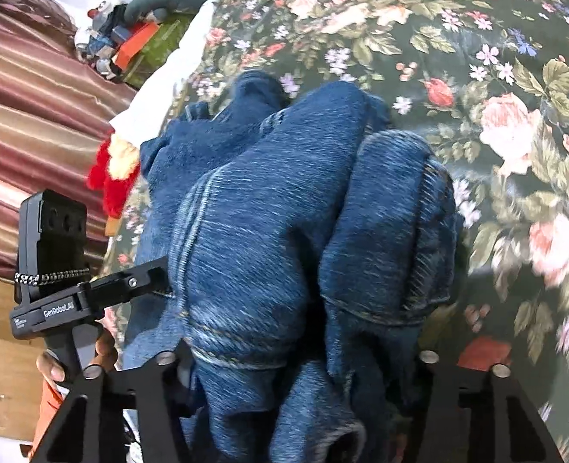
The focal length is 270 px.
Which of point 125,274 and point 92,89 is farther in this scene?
point 92,89

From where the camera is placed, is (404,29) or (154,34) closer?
(404,29)

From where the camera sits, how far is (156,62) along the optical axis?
3.646 ft

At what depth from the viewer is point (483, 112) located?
11.0cm

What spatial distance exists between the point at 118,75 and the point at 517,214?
1.821 m

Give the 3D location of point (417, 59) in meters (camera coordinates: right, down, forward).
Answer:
(0.085, -0.113, 0.130)

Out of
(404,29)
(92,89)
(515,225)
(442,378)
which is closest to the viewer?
(442,378)

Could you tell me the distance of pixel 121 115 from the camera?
524 mm

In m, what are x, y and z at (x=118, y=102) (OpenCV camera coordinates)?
(-1.094, -0.842, 1.341)

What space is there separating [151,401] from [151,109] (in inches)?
24.01

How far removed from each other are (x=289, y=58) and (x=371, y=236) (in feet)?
0.773

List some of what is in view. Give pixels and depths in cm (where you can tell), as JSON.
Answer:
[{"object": "red plush", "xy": [115, 177], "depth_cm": 52.2}, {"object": "striped curtain", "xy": [12, 116]}, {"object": "floral bedspread", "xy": [508, 116], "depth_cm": 10.0}]

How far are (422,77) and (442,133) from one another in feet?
0.136

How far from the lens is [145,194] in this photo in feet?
1.270

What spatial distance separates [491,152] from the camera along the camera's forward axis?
109mm

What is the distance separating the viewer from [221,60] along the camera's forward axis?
376 millimetres

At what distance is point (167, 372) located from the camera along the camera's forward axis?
0.073m

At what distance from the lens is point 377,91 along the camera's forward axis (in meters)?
0.154
